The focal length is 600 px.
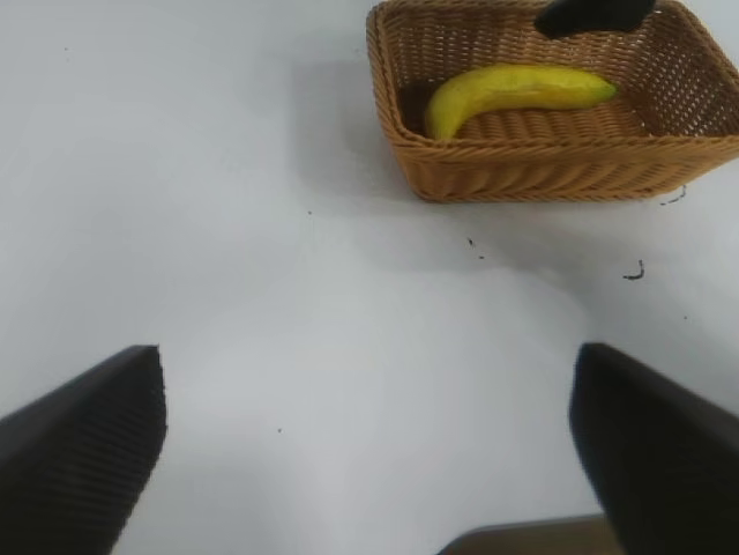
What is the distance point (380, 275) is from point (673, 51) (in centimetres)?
26.6

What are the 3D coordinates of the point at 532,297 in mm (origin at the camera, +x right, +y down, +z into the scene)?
(93, 21, 358)

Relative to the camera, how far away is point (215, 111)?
1.424 ft

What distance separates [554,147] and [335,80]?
0.205m

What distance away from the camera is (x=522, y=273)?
1.205ft

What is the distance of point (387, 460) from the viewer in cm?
29.5

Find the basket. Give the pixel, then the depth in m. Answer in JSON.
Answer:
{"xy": [544, 162], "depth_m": 0.343}

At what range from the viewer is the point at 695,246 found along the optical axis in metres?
0.390

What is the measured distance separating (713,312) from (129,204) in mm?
364

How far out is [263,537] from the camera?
0.272 metres

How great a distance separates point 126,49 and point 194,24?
0.192 feet

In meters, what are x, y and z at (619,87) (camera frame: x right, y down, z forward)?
(0.188, -0.135, 0.465)

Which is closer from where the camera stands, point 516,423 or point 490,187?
point 516,423

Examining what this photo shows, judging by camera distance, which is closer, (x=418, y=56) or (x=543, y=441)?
(x=543, y=441)

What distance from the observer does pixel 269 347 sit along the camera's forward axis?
32.7 cm

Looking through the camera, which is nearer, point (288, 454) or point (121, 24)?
point (288, 454)

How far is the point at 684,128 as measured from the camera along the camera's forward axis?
0.414 m

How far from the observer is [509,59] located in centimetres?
45.0
